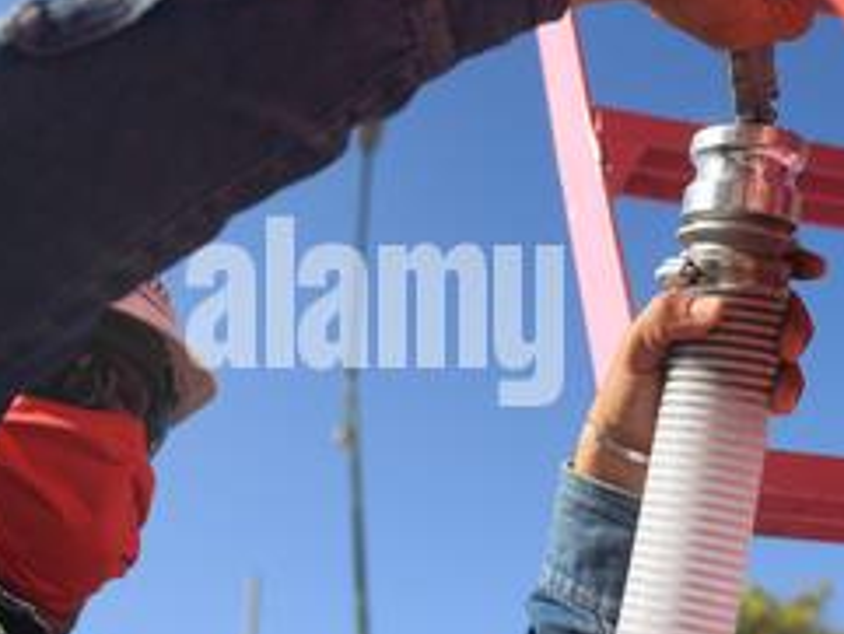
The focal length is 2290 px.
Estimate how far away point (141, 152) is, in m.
1.121
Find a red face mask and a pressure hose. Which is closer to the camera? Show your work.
Red face mask: at (54, 502), depth ≈ 198.5 cm
Pressure hose: at (702, 485), depth ≈ 126.4 cm
Compare the depths: 126.4 < 198.5
Closer: pressure hose
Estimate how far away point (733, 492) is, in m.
1.263
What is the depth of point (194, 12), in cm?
112.2
